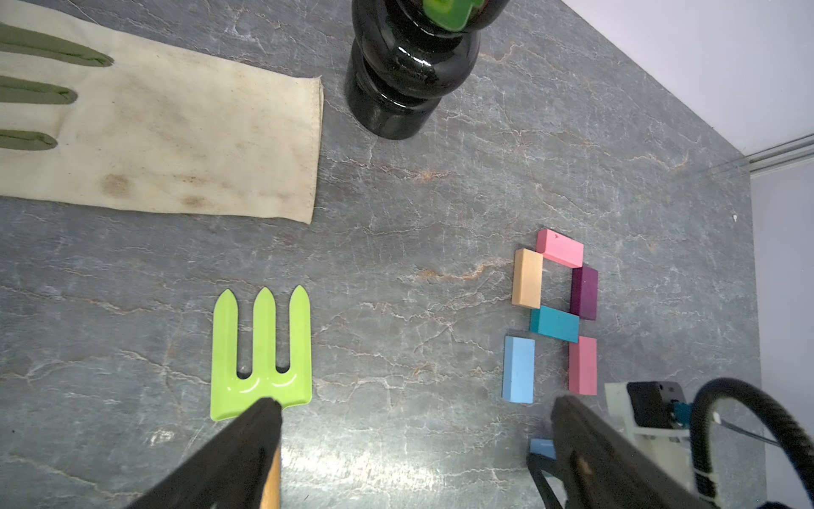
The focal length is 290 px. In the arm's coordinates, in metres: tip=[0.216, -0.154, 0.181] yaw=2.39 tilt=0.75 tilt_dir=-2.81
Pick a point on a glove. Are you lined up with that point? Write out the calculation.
Glove: at (176, 132)
Where the gripper would land, going straight down: (332, 347)
Offset right in the picture ≈ -0.126 m
Offset up in the picture ≈ 0.156 m
Picture right, in the arm's axes = (cos(yaw), sin(yaw)) = (cos(2.39), sin(2.39)) = (-0.731, 0.683)
Picture up, in the arm's axes = (-sin(yaw), cos(yaw)) = (-0.683, -0.731)
Move = offset right · picture right + offset up · picture up = -0.126 · (-0.731, 0.683) + 0.156 · (-0.683, -0.731) = (-0.014, -0.200) m
Goal = tip + move = (0.216, -0.154) + (-0.014, -0.200) = (0.202, -0.354) m
Distance to move = √((-0.014)² + (-0.200)²) = 0.200 m
Lined up (within 0.02 m)? 0.200 ≥ 0.02, so no
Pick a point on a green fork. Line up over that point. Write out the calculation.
Green fork: at (261, 356)
Where the gripper would land, going straight down: (332, 347)
Offset right in the picture ≈ -0.055 m
Offset up in the picture ≈ -0.003 m
Picture right, in the arm's axes = (cos(yaw), sin(yaw)) = (cos(2.39), sin(2.39)) = (-0.731, 0.683)
Picture up, in the arm's axes = (-sin(yaw), cos(yaw)) = (-0.683, -0.731)
Move = offset right · picture right + offset up · picture up = -0.055 · (-0.731, 0.683) + (-0.003) · (-0.683, -0.731) = (0.042, -0.035) m
Goal = tip + move = (0.216, -0.154) + (0.042, -0.035) = (0.258, -0.189) m
Distance to move = √(0.042² + (-0.035)²) = 0.055 m
Lined up before the move (within 0.02 m)? 0.055 ≥ 0.02, so no
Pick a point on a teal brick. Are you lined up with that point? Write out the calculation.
Teal brick: at (555, 323)
Where the gripper would land, going straight down: (332, 347)
Offset right in the picture ≈ 0.243 m
Offset up in the picture ≈ 0.012 m
Picture right, in the arm's axes = (cos(yaw), sin(yaw)) = (cos(2.39), sin(2.39)) = (-0.731, 0.683)
Picture up, in the arm's axes = (-sin(yaw), cos(yaw)) = (-0.683, -0.731)
Move = offset right · picture right + offset up · picture up = 0.243 · (-0.731, 0.683) + 0.012 · (-0.683, -0.731) = (-0.186, 0.157) m
Goal = tip + move = (0.216, -0.154) + (-0.186, 0.157) = (0.030, 0.003) m
Distance to move = √((-0.186)² + 0.157²) = 0.243 m
Lined up (within 0.02 m)? 0.243 ≥ 0.02, so no
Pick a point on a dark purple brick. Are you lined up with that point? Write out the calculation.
Dark purple brick: at (584, 291)
Where the gripper would land, going straight down: (332, 347)
Offset right in the picture ≈ 0.297 m
Offset up in the picture ≈ 0.048 m
Picture right, in the arm's axes = (cos(yaw), sin(yaw)) = (cos(2.39), sin(2.39)) = (-0.731, 0.683)
Picture up, in the arm's axes = (-sin(yaw), cos(yaw)) = (-0.683, -0.731)
Move = offset right · picture right + offset up · picture up = 0.297 · (-0.731, 0.683) + 0.048 · (-0.683, -0.731) = (-0.250, 0.168) m
Goal = tip + move = (0.216, -0.154) + (-0.250, 0.168) = (-0.034, 0.014) m
Distance to move = √((-0.250)² + 0.168²) = 0.301 m
Lined up (within 0.02 m)? 0.301 ≥ 0.02, so no
